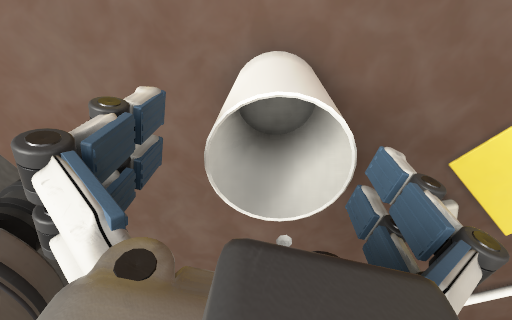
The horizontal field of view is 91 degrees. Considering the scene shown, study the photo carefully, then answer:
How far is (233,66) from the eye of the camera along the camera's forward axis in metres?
0.28

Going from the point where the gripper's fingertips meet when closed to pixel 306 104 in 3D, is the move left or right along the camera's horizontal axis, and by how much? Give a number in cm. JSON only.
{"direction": "right", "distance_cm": 5.3}

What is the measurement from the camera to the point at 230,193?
19.3cm

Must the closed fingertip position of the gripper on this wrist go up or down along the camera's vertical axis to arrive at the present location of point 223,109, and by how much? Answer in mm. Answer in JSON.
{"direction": "up", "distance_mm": 30}

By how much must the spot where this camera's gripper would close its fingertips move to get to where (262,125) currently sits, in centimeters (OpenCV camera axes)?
(0.2, -3.9, 16.1)

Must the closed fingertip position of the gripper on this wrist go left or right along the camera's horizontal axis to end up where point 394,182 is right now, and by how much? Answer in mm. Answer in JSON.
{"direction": "right", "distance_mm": 62}

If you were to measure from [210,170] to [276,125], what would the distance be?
156 mm

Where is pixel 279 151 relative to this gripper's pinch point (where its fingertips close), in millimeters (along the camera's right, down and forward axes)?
(20, -6, 130)

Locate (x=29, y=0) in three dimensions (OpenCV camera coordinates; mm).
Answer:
(-231, -163, 257)

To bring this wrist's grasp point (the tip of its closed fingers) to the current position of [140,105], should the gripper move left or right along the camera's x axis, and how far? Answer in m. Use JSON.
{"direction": "left", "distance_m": 0.056}

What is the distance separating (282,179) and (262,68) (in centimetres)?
9.9

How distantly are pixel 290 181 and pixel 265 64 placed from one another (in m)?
0.10

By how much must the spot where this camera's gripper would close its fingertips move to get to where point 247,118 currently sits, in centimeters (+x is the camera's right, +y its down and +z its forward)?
(-1.6, -4.7, 15.7)

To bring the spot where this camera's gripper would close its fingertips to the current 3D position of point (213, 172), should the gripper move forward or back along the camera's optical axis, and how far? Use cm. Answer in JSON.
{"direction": "forward", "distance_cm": 3.0}

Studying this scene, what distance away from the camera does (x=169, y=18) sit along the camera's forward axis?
259mm

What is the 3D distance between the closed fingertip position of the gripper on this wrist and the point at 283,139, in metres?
0.16

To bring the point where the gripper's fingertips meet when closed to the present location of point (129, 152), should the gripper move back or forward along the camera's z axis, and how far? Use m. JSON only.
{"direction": "back", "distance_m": 0.043}

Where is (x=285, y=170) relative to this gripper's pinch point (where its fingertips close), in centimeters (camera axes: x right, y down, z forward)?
(2.3, 1.3, 9.6)

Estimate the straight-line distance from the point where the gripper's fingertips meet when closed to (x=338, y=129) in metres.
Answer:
0.07

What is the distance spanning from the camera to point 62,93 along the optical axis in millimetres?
307
